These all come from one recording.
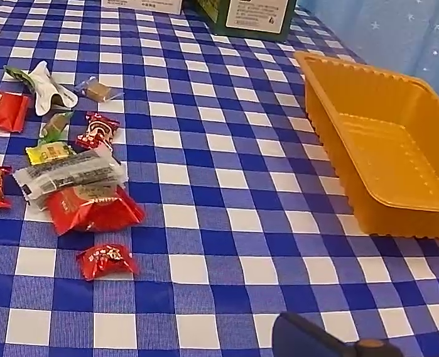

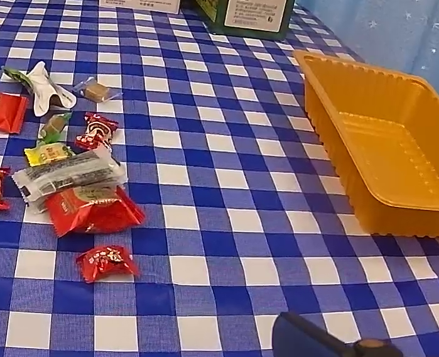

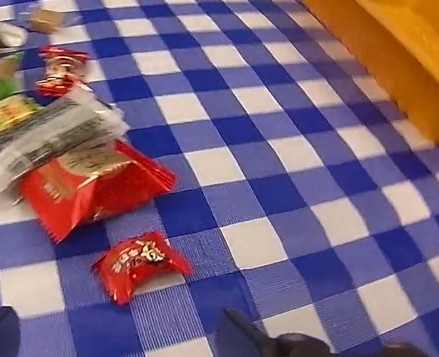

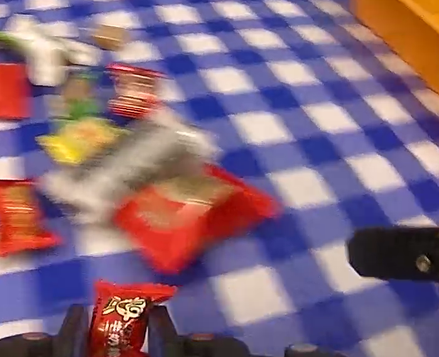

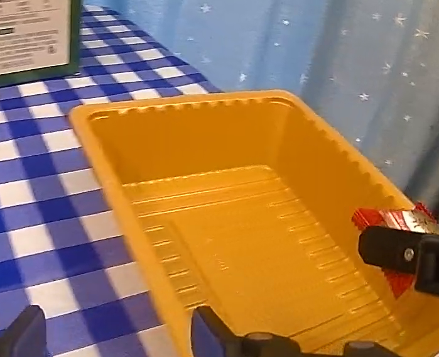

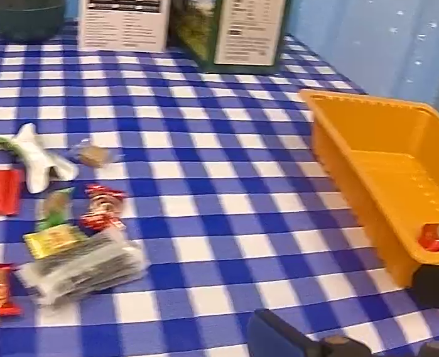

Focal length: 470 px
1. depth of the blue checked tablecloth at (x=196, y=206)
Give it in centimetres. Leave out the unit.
42.5
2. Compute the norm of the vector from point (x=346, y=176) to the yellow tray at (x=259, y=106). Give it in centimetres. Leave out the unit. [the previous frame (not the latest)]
10.3
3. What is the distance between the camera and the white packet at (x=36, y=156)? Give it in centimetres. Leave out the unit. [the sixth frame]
39.8
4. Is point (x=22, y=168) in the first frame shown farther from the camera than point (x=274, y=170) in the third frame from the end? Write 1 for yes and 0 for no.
1
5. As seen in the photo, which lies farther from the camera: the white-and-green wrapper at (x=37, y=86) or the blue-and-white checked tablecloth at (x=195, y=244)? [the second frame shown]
white-and-green wrapper
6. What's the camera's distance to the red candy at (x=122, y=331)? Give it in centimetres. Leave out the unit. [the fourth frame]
14.1
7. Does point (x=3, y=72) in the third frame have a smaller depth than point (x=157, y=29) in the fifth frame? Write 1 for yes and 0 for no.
1
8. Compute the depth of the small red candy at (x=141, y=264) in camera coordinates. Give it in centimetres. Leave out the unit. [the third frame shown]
19.7
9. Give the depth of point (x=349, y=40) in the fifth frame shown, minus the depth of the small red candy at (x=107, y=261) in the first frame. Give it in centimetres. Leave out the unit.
65.3
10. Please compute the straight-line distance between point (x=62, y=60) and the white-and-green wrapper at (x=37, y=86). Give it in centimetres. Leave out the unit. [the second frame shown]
10.4
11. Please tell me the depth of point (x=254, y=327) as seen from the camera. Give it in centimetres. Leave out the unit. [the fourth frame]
20.0
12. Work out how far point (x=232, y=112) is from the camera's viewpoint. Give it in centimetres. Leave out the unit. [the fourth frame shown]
30.5
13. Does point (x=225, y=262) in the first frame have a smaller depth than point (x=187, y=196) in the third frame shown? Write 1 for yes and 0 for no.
0
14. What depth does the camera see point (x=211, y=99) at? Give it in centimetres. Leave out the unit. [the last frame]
60.1
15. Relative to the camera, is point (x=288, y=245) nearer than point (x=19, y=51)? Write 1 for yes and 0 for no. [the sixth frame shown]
1
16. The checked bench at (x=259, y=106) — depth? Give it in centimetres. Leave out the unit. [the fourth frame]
31.6
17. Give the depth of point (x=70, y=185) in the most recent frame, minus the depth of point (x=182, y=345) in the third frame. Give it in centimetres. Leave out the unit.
22.3
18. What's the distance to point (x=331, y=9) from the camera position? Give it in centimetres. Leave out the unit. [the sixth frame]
98.6
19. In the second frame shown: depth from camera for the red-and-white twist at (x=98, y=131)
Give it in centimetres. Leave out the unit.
41.8
